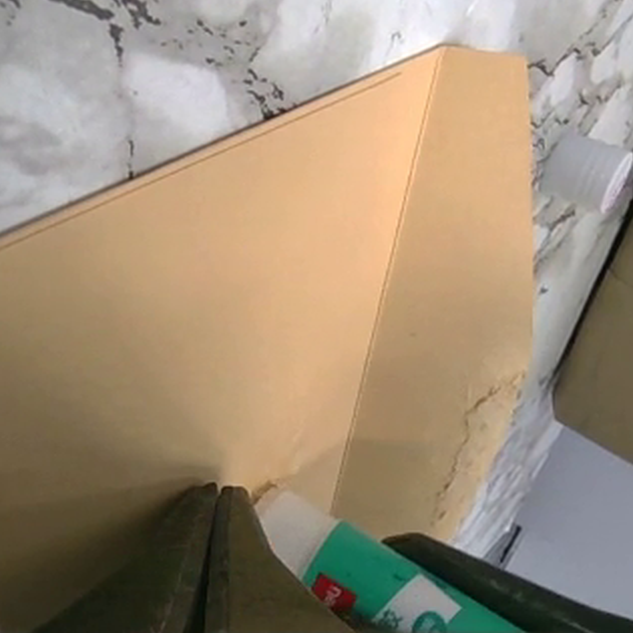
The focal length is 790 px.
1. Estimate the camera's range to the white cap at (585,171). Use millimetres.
approx. 238 millimetres
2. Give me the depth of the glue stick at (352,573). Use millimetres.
approx. 160 millimetres
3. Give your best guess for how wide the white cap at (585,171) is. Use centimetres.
approx. 2.4 centimetres
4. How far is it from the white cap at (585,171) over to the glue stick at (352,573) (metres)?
approx. 0.154 metres
